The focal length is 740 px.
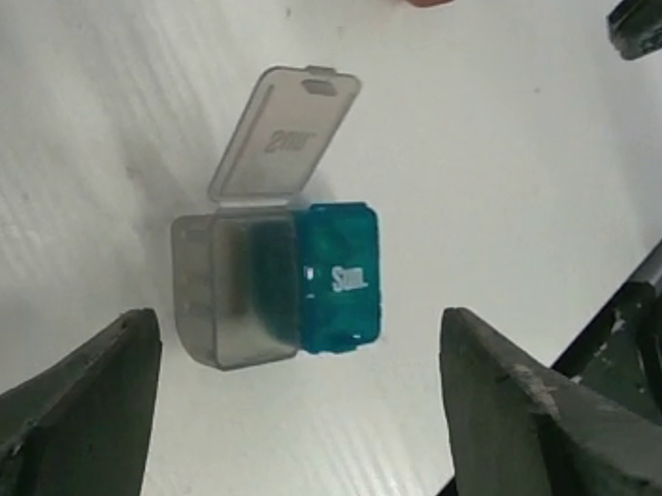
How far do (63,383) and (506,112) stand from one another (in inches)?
8.79

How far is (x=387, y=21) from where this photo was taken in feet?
0.789

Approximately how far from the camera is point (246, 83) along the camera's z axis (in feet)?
0.671

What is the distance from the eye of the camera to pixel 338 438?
23.1 cm

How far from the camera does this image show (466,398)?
0.408ft

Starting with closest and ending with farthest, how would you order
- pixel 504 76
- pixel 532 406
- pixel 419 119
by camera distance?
pixel 532 406 → pixel 419 119 → pixel 504 76

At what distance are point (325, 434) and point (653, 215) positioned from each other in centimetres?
22.8

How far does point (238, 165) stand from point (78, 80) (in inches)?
1.76

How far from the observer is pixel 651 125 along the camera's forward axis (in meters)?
0.366

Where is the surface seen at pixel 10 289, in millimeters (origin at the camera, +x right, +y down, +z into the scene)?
(-72, 9, 163)

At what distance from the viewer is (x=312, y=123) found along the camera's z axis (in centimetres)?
16.8

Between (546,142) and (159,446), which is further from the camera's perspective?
(546,142)

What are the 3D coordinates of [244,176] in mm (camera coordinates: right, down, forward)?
(-20, -17, 172)

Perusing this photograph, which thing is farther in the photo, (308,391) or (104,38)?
(308,391)

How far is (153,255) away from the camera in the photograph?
0.612 feet

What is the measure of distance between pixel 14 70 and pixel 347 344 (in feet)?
0.351

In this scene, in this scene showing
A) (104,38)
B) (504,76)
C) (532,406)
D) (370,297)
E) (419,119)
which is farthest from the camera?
(504,76)

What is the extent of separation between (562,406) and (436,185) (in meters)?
0.170

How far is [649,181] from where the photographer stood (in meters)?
0.366

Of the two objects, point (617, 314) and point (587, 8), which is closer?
point (587, 8)

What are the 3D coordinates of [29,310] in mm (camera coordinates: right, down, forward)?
(-69, 14, 166)

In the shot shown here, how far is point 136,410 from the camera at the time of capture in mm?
126

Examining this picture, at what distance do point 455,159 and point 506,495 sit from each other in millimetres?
177
